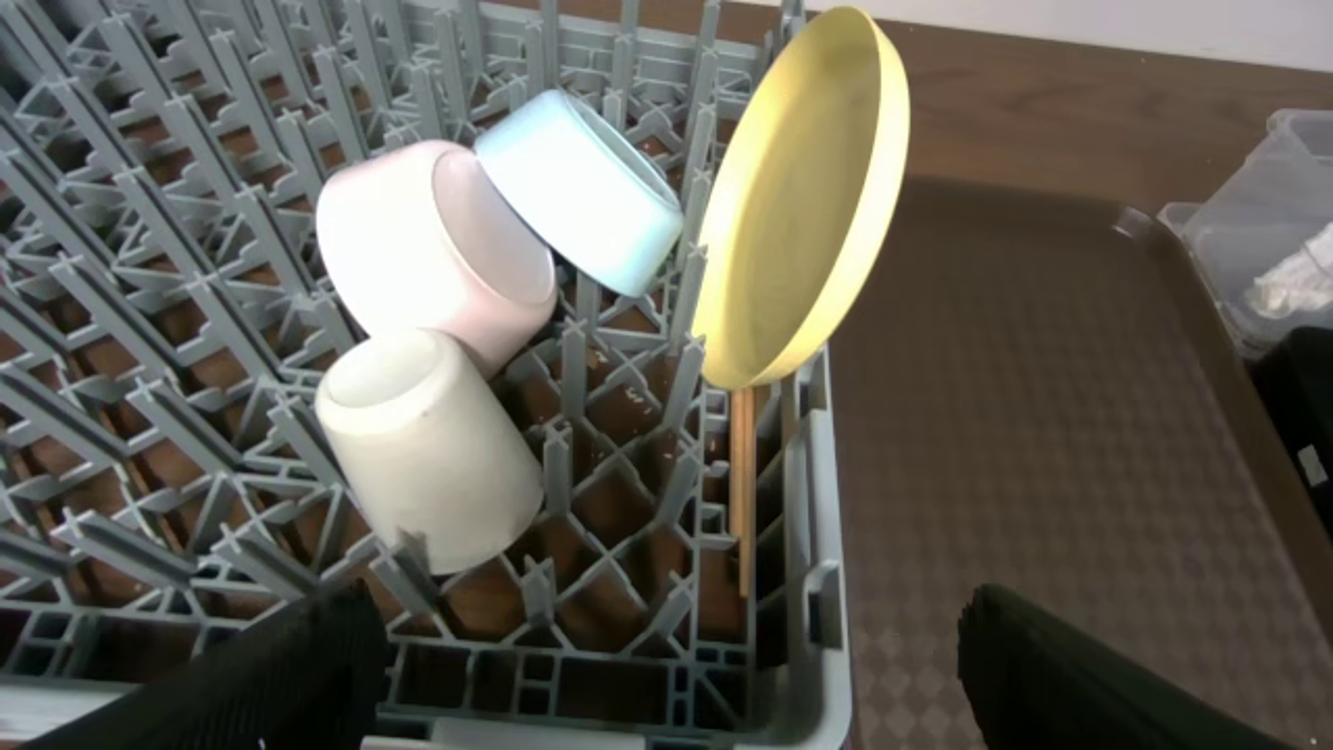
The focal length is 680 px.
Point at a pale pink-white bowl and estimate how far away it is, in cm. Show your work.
Location: (438, 261)
Endpoints: (357, 165), (510, 357)
Apparent span = sqrt((510 - 357)**2 + (357 - 165)**2) = 246 px
Real span ~ 10.7 cm
Distance = focal length * real span / apparent span = 680 * 10.7 / 246 = 29.6 cm
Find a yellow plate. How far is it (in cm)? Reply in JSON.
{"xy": [807, 186], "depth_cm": 35.0}
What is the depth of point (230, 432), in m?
0.344
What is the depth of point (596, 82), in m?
0.509
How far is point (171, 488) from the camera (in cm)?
33.0
